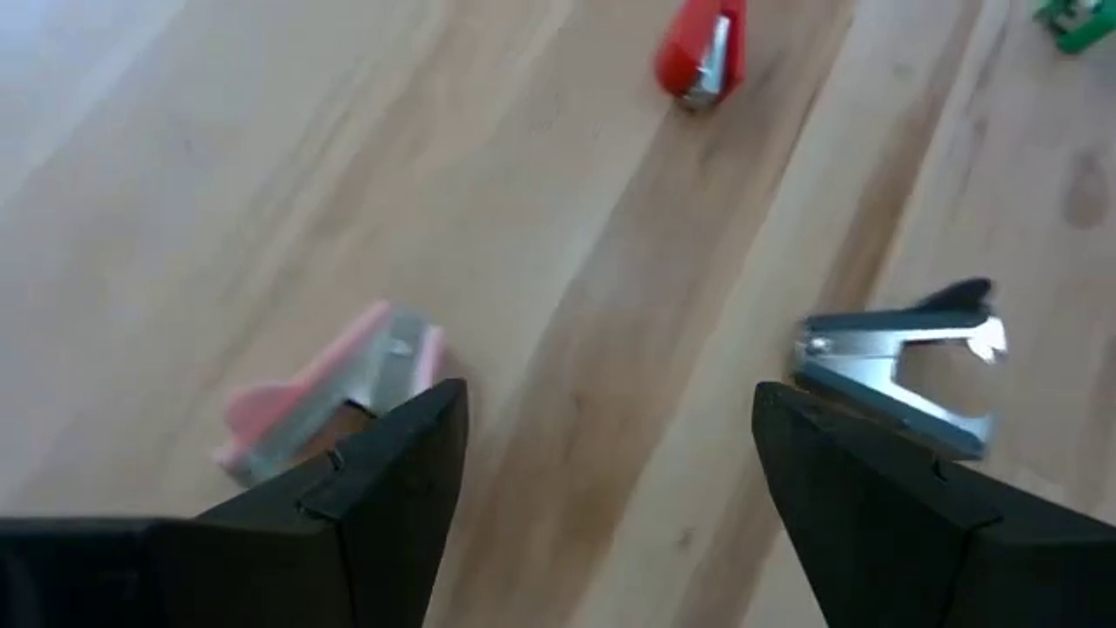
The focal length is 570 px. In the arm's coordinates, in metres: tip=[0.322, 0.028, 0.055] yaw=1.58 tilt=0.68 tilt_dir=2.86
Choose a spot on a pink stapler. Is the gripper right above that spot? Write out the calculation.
Pink stapler: at (323, 400)
Spot straight below the gripper: (557, 444)
Error right in the picture ≈ -0.060 m
Error up in the picture ≈ 0.009 m
Picture right, in the arm's axes = (cos(yaw), sin(yaw)) = (cos(1.58), sin(1.58)) = (-0.009, 1.000)
Picture up, in the arm's axes = (-sin(yaw), cos(yaw)) = (-1.000, -0.009)
Move = error right × picture right + error up × picture up = -0.060 × (-0.009, 1.000) + 0.009 × (-1.000, -0.009) = (-0.008, -0.060) m
New position = tip + move = (0.322, 0.028) + (-0.008, -0.060) = (0.314, -0.032) m
Distance to move = √((-0.008)² + (-0.060)²) = 0.061 m
Lined up (within 0.02 m)? 0.061 ≥ 0.02, so no
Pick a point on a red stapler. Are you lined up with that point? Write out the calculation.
Red stapler: at (698, 51)
Spot straight below the gripper: (557, 444)
Error right in the picture ≈ 0.039 m
Error up in the picture ≈ 0.119 m
Picture right, in the arm's axes = (cos(yaw), sin(yaw)) = (cos(1.58), sin(1.58)) = (-0.009, 1.000)
Picture up, in the arm's axes = (-sin(yaw), cos(yaw)) = (-1.000, -0.009)
Move = error right × picture right + error up × picture up = 0.039 × (-0.009, 1.000) + 0.119 × (-1.000, -0.009) = (-0.119, 0.038) m
New position = tip + move = (0.322, 0.028) + (-0.119, 0.038) = (0.203, 0.066) m
Distance to move = √((-0.119)² + 0.038²) = 0.125 m
Lined up (within 0.02 m)? 0.125 ≥ 0.02, so no
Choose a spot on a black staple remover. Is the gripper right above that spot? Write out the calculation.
Black staple remover: at (867, 370)
Spot straight below the gripper: (557, 444)
Error right in the picture ≈ 0.088 m
Error up in the picture ≈ 0.020 m
Picture right, in the arm's axes = (cos(yaw), sin(yaw)) = (cos(1.58), sin(1.58)) = (-0.009, 1.000)
Picture up, in the arm's axes = (-sin(yaw), cos(yaw)) = (-1.000, -0.009)
Move = error right × picture right + error up × picture up = 0.088 × (-0.009, 1.000) + 0.020 × (-1.000, -0.009) = (-0.021, 0.088) m
New position = tip + move = (0.322, 0.028) + (-0.021, 0.088) = (0.301, 0.116) m
Distance to move = √((-0.021)² + 0.088²) = 0.090 m
Lined up (within 0.02 m)? 0.090 ≥ 0.02, so no
